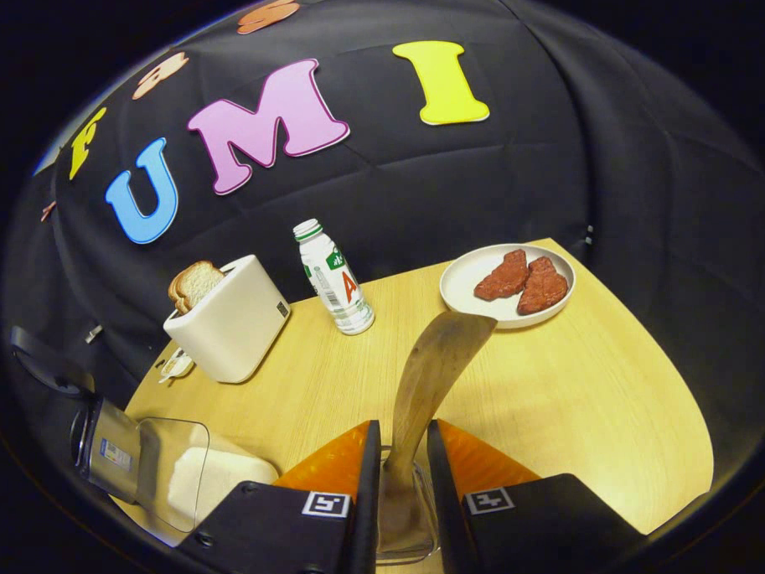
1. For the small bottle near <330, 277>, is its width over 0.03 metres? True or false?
True.
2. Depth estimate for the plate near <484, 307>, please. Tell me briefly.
0.350 metres.
